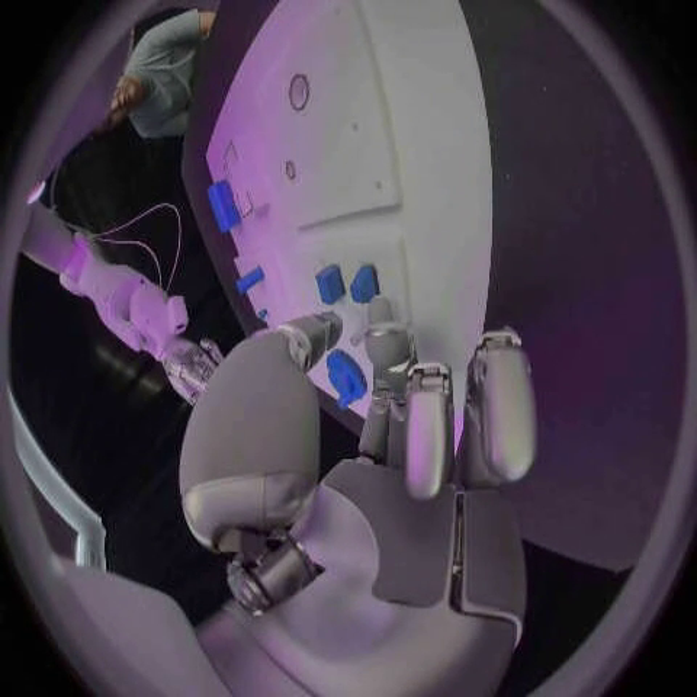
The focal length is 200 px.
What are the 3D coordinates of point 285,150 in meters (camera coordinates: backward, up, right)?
(-0.123, 0.128, -0.053)

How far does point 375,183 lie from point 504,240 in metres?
0.07

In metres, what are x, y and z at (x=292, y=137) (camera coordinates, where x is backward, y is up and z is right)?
(-0.112, 0.127, -0.044)

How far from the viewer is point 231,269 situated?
385mm

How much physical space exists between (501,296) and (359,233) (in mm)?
99

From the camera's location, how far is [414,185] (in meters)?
0.09

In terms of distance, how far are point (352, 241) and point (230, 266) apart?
38.0 centimetres

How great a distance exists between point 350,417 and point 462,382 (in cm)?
24.2

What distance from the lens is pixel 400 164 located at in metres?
0.09

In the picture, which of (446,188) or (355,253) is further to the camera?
(355,253)

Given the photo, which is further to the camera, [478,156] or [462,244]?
[462,244]

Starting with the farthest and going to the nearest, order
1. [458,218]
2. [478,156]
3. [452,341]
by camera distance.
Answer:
[452,341] → [458,218] → [478,156]

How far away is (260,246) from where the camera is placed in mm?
232

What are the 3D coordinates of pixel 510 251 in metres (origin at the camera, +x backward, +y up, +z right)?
(-0.077, 0.039, 0.082)

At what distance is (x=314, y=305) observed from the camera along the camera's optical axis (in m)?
0.21

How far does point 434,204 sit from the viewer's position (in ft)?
0.29

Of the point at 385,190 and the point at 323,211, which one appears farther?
the point at 323,211

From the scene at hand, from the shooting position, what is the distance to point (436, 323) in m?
0.13

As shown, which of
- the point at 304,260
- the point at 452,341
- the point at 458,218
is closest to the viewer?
the point at 458,218

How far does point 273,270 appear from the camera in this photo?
0.24 m

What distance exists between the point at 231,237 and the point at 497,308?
39.3 centimetres

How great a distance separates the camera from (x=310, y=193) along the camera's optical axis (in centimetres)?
13.2
